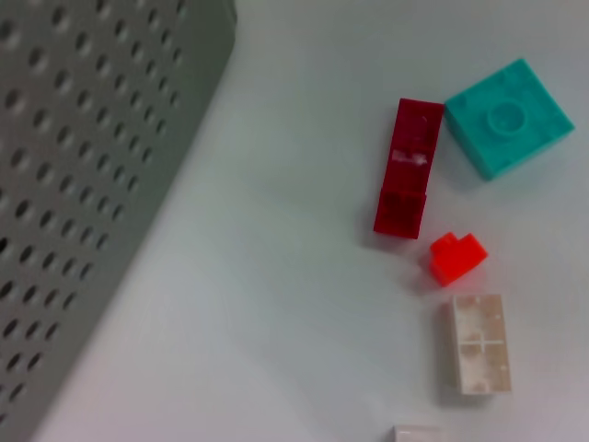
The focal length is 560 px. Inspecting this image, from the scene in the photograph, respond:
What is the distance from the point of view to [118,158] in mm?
165

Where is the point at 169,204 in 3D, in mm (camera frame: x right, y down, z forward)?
(-46, -8, 216)

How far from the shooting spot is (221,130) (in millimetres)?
221

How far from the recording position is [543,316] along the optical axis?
0.192 m

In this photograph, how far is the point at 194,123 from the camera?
20.4 cm

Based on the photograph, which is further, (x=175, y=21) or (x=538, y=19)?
(x=538, y=19)

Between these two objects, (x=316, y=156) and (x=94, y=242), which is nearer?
(x=94, y=242)

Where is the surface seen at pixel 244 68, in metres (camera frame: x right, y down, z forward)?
(-0.018, -0.062, 0.225)

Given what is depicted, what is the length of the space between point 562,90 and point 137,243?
164 mm

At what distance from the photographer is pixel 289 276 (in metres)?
0.205

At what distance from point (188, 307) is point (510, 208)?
0.121m

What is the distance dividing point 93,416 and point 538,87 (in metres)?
0.196

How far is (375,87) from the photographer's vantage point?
216mm

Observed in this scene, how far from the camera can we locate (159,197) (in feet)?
0.656

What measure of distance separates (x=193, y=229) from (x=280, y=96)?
0.062m

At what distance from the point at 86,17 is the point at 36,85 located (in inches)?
0.80

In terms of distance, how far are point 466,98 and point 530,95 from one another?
0.071 ft

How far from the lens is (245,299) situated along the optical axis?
20.5 cm

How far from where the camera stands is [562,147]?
7.98 inches

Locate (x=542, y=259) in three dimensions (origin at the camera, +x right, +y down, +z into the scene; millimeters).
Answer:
(88, 12, 196)

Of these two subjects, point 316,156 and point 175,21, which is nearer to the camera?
point 175,21
